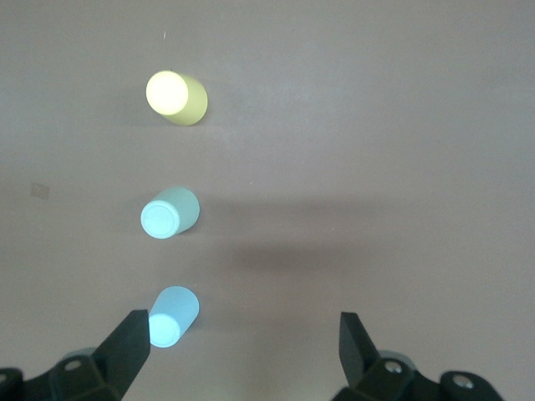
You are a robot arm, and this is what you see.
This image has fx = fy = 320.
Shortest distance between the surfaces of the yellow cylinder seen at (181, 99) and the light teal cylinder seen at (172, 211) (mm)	96
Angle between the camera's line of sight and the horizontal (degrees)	80
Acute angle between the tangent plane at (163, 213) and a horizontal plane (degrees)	3
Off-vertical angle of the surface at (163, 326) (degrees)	82
